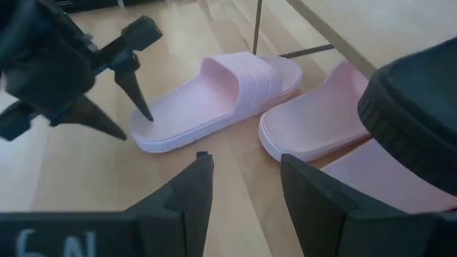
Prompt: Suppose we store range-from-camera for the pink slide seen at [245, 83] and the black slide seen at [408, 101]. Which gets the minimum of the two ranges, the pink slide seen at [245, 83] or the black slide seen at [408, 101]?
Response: The black slide

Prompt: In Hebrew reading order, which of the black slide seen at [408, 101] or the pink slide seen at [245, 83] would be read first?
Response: The black slide

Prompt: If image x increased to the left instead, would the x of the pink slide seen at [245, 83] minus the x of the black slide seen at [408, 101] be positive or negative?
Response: Positive

